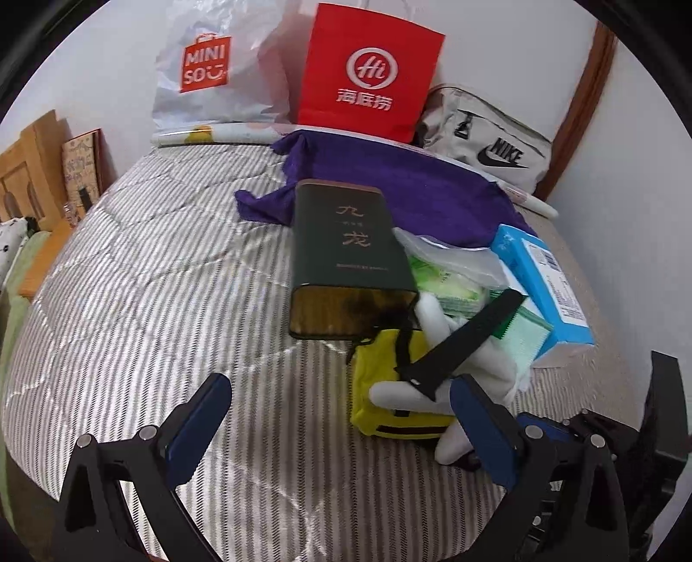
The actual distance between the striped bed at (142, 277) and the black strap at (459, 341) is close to 259 mm.
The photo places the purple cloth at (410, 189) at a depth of 355 mm.
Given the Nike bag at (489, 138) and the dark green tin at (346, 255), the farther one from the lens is the Nike bag.
